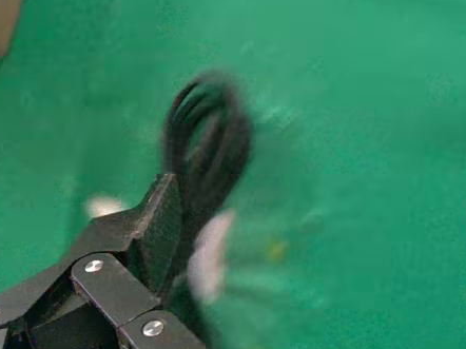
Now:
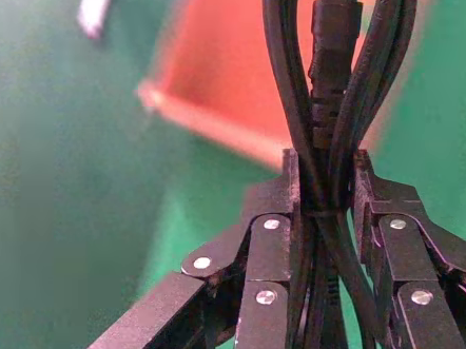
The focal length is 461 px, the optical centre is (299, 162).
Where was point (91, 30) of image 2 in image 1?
out of view
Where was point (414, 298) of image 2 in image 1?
on the gripper
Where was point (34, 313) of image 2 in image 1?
out of view
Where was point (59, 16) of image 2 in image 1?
out of view
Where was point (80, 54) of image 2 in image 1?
out of view
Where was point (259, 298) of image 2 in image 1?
on the gripper
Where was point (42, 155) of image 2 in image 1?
out of view
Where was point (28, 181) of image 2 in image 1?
out of view
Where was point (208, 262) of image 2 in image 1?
on the gripper
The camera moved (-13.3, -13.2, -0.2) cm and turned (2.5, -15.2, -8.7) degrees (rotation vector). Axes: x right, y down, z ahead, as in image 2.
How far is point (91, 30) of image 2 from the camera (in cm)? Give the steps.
In image 1: out of view, so can't triangulate
Estimated depth ≈ 130.6 cm
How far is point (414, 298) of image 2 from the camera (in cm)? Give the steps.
In image 1: it moves with the camera, so can't triangulate
Estimated depth ≈ 9.2 cm
